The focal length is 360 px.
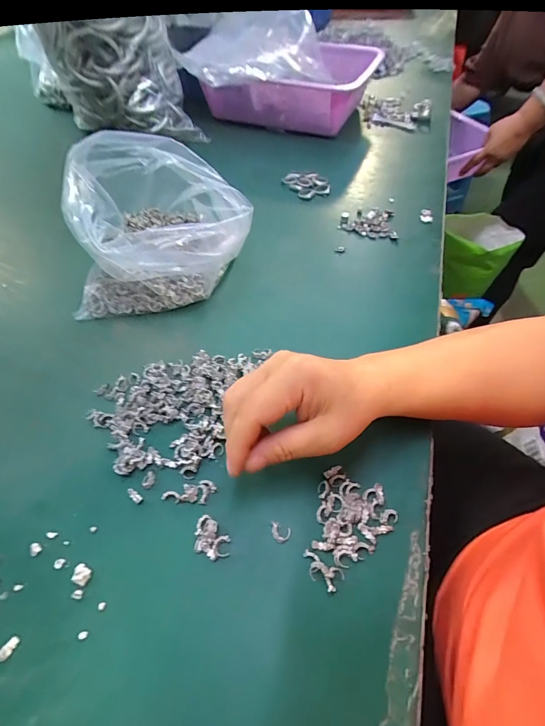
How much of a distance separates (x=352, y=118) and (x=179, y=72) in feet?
0.981

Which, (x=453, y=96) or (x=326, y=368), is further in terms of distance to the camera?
(x=453, y=96)

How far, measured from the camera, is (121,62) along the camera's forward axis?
0.509 metres

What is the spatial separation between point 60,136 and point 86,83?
0.280 m

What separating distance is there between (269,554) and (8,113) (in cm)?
94.8

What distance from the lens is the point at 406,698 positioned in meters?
0.194

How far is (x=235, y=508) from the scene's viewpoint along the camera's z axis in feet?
0.833

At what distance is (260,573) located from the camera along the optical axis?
0.754 ft

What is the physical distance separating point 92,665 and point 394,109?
77.5cm

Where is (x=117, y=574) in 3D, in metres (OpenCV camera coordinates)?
(-0.100, 0.137, 0.230)

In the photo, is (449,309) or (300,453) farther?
(449,309)

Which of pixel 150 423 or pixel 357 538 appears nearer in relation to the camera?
pixel 357 538

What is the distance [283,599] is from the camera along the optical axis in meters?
0.223

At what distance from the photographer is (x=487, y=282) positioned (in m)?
0.613

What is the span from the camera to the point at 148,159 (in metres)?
0.339

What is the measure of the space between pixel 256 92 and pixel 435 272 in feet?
1.431

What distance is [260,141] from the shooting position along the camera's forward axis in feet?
1.980

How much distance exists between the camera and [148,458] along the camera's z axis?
0.905ft

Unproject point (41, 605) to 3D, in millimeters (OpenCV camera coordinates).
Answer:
(-143, 150, 221)

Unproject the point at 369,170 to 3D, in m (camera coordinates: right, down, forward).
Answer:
(0.144, -0.288, 0.533)

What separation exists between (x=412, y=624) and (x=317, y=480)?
10.0 centimetres

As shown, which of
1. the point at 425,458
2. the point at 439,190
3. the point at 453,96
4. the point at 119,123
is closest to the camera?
the point at 425,458

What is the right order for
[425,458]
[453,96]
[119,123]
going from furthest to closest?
1. [453,96]
2. [119,123]
3. [425,458]
